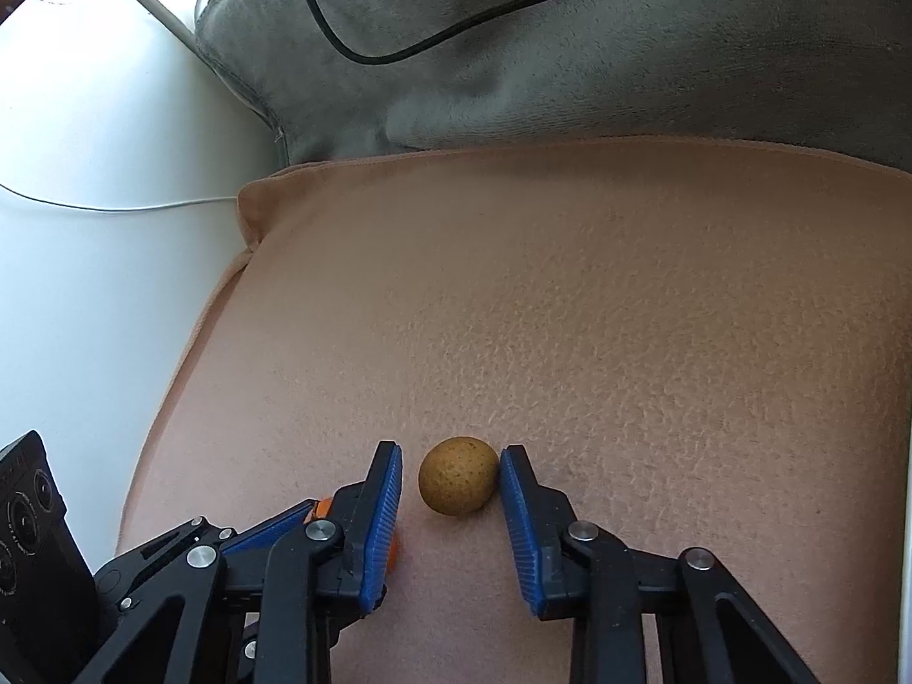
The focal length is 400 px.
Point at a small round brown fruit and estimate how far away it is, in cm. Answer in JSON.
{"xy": [459, 474], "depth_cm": 11.9}
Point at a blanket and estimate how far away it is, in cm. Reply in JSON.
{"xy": [573, 302], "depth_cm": 14.4}
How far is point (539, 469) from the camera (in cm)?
12.4
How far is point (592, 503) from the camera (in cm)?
11.0
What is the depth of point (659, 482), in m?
0.102
